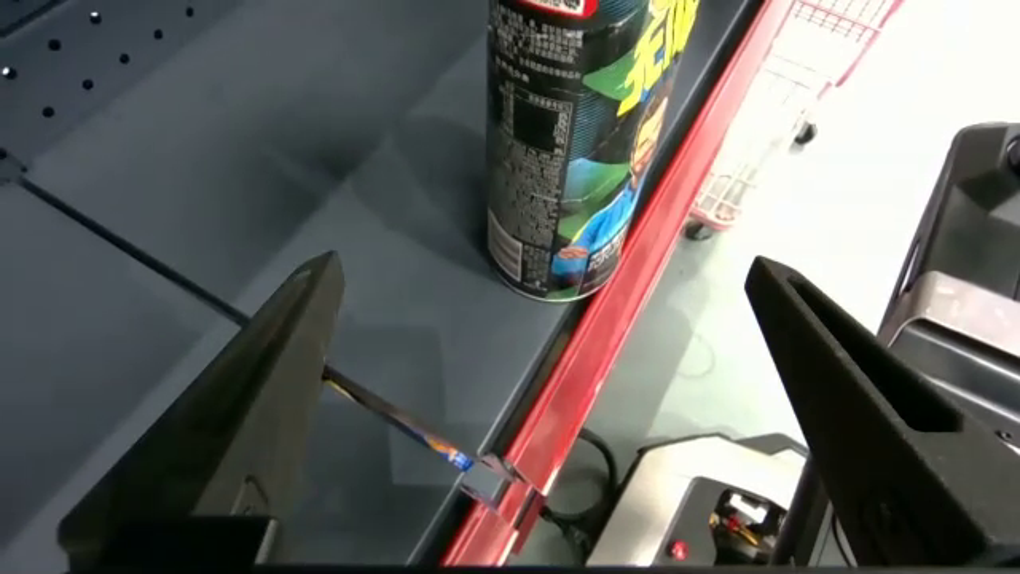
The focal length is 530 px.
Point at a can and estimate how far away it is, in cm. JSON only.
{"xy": [585, 55], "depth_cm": 14.1}
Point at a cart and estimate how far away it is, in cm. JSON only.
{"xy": [756, 136], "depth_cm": 151.9}
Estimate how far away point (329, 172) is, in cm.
28.9
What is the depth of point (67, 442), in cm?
22.1
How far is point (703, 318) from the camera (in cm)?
126.1
